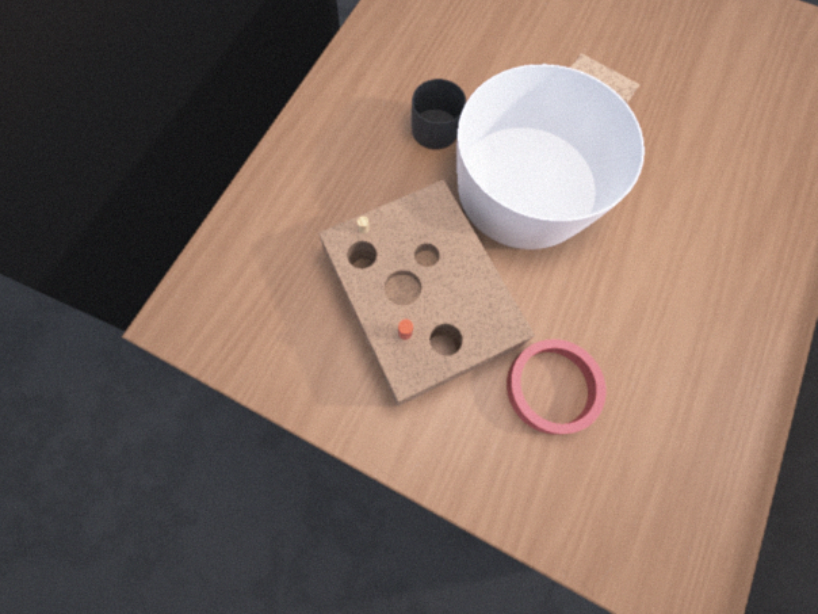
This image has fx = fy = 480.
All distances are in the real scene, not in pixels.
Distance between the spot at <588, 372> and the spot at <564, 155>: 27 cm
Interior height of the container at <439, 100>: 5 cm
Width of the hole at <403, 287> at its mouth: 4 cm
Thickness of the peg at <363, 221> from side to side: 1 cm
